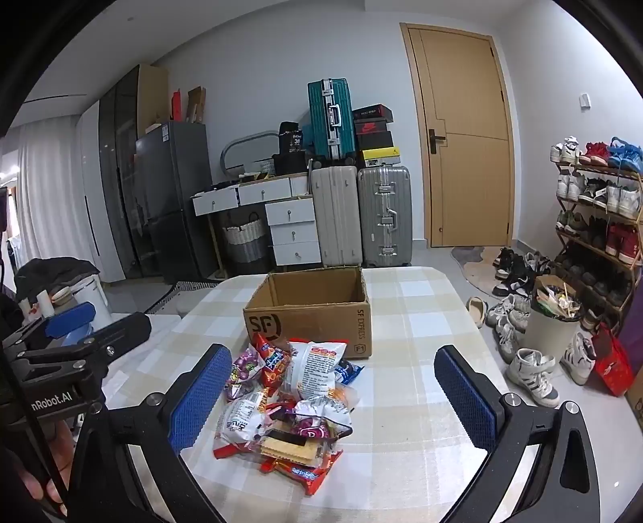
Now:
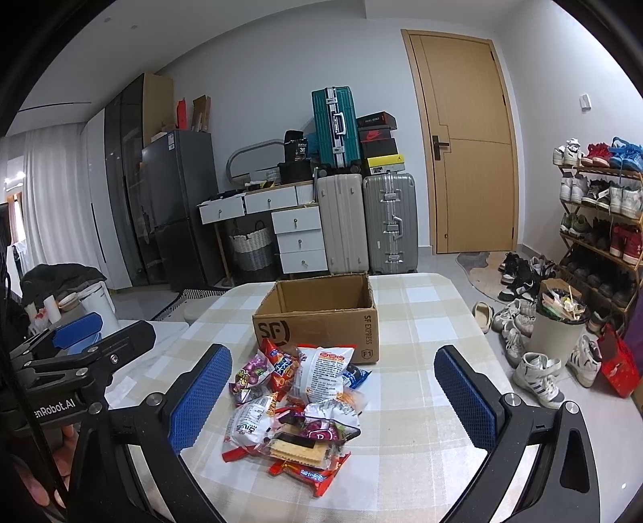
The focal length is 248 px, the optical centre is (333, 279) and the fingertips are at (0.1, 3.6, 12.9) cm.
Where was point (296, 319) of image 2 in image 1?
[288, 312]
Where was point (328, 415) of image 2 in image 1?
[319, 413]
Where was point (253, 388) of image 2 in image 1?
[244, 383]
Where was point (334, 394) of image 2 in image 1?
[326, 390]
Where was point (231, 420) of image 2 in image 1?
[222, 416]
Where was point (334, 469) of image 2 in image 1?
[326, 467]
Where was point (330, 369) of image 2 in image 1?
[322, 365]
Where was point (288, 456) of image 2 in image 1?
[279, 453]
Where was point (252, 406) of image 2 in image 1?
[243, 402]
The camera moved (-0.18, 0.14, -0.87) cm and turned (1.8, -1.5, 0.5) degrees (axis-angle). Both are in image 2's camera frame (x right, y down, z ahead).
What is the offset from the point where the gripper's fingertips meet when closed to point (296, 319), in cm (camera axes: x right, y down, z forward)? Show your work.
Same point in image 1: (288, 312)
Lens distortion: small
With the camera's turn undone = (288, 312) rotated by (-1.8, 1.5, -0.5) degrees = (295, 320)
Shift in x = 295 − 296 = -1 px, too small to triangulate
Depth by eye ≈ 38.2 cm
Right of the camera = (x − centre x) × depth ÷ focal length = (296 − 333) × 38.2 ÷ 248 = -5.7 cm
Down from the camera = (y − centre y) × depth ÷ focal length = (319 − 279) × 38.2 ÷ 248 = 6.2 cm
From the fingertips = (right, down, depth) − fingertips = (-5.7, 6.2, 38.2) − (0.1, 3.6, 12.9) = (-5.8, 2.6, 25.3) cm
Would the fingertips close on that exact spot? no
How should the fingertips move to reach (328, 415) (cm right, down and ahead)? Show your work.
Same point in image 1: (319, 413)
Lens distortion: too large to triangulate
Depth by eye ≈ 24.2 cm
Right of the camera ≈ -0.5 cm
Down from the camera ≈ 14.9 cm
From the fingertips = (right, down, depth) − fingertips = (-0.5, 14.9, 24.2) − (0.1, 3.6, 12.9) = (-0.6, 11.3, 11.3) cm
Would the fingertips close on that exact spot? no
